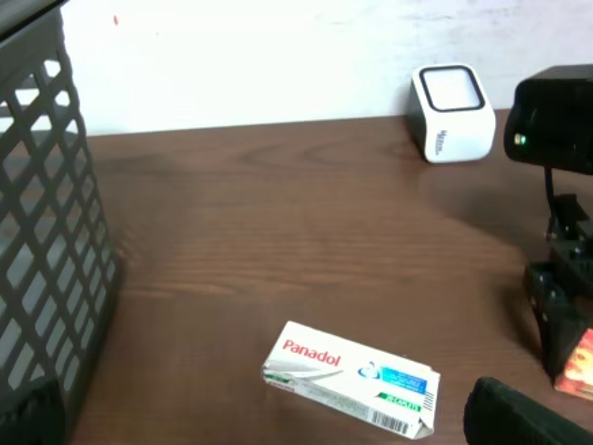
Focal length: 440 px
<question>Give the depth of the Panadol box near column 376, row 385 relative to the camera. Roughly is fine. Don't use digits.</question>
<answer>thirty-three centimetres</answer>
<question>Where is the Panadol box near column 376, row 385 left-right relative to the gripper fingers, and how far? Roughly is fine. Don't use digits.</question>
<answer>right by eight centimetres</answer>
